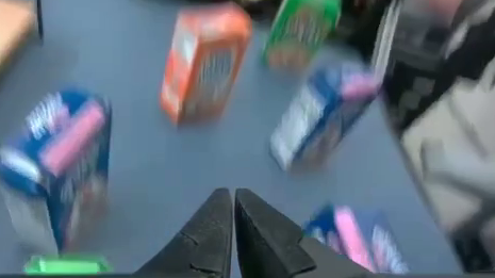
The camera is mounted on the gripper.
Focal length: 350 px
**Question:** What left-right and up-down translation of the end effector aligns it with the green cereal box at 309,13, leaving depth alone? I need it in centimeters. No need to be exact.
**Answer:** Shift 14 centimeters to the right and 6 centimeters up.

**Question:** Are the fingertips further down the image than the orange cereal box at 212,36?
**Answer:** Yes.

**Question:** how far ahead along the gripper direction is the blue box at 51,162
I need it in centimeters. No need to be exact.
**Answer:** 8 centimeters ahead.

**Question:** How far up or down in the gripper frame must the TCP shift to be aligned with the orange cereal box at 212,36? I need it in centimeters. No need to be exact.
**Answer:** Shift 4 centimeters up to line up.

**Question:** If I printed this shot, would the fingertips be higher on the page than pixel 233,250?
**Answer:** Yes.

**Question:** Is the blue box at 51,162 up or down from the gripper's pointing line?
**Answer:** For pointing at the blue box at 51,162, the required vertical shift in the end effector's frame is down.

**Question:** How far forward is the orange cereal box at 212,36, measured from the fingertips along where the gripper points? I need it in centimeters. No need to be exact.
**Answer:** The orange cereal box at 212,36: 25 centimeters.

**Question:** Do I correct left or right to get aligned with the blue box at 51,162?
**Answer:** Left for the blue box at 51,162.

